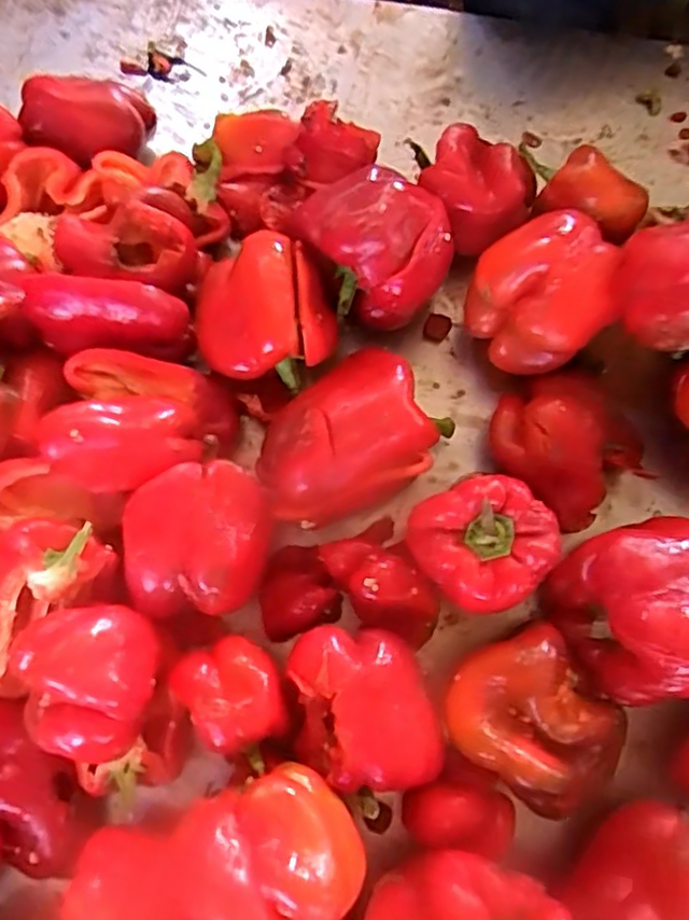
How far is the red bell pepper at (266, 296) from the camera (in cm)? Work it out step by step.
Edge pixels: (259, 230), (259, 377)
Real size ≈ 10.7 cm
Size in the image = 377 − 230 = 147 px
Focal length ≈ 670 px
Depth = focal length × real size ÷ size in the image = 670 × 10.7 ÷ 147 = 48.8 cm
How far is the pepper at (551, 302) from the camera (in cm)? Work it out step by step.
Edge pixels: (542, 214), (542, 374)
Real size ≈ 11.5 cm
Size in the image = 374 − 214 = 160 px
Depth = focal length × real size ÷ size in the image = 670 × 11.5 ÷ 160 = 48.2 cm
